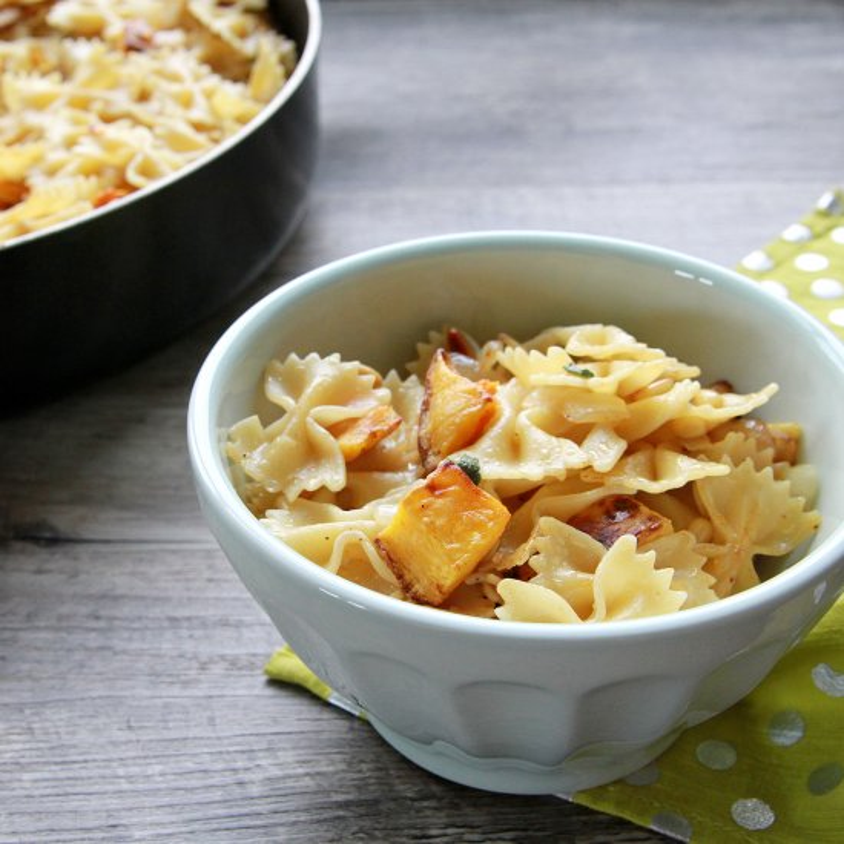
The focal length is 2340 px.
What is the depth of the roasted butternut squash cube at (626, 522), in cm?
52.2
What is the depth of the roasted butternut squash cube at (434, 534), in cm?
50.7
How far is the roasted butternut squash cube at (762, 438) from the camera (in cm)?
55.0
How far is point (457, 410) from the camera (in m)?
0.543
